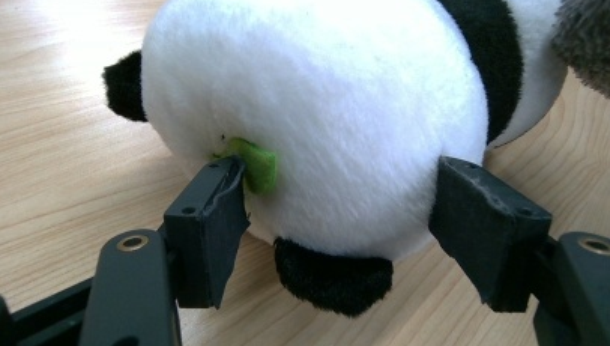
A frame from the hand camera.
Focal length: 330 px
Euclidean the black paw at column 332, row 276–the small green tag at column 257, row 166 (millimeters) = 40
Euclidean the surface at column 496, row 173–the surface at column 29, row 336 (millimeters) = 266
Euclidean the surface at column 374, row 175–the surface at column 209, row 30 (millimeters) = 63
